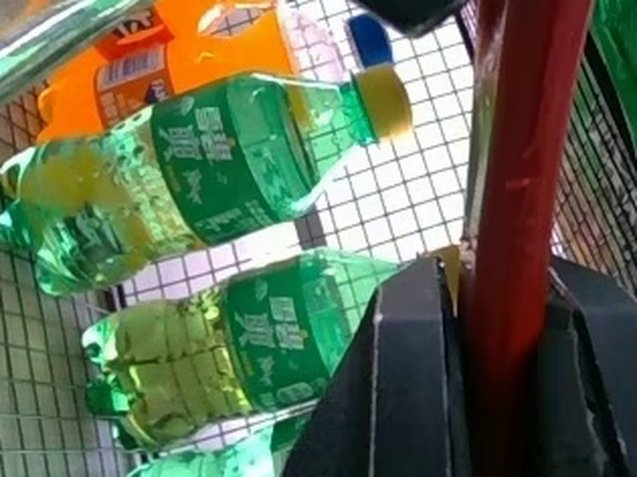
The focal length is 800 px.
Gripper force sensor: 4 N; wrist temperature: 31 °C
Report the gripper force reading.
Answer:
4 N
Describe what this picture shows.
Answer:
Green and orange plastic drink bottles lie in a wire mesh basket, with a red bar and dark gripper parts in the foreground.
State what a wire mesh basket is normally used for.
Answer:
Holding or carrying items
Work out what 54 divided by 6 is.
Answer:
54 divided by 6 is 9.
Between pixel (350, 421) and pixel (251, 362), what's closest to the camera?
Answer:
pixel (350, 421)
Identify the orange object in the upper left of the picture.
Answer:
It is an orange plastic drink bottle with a barcode on its label.
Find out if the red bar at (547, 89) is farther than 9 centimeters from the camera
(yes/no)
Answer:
no
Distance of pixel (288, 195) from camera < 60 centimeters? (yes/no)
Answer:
yes
